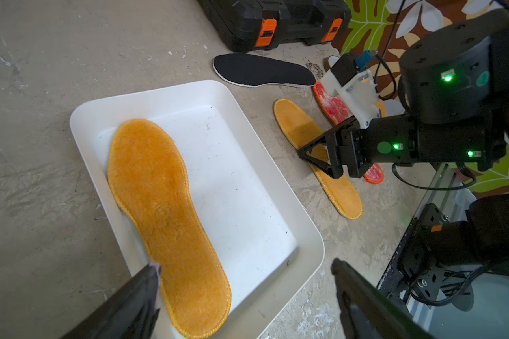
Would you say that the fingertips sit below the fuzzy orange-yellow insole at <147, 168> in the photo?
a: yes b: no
a
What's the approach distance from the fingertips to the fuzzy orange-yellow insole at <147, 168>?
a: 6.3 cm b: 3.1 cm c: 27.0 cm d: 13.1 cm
d
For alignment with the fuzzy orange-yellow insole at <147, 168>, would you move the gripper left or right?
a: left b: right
a
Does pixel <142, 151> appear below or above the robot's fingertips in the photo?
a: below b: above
b
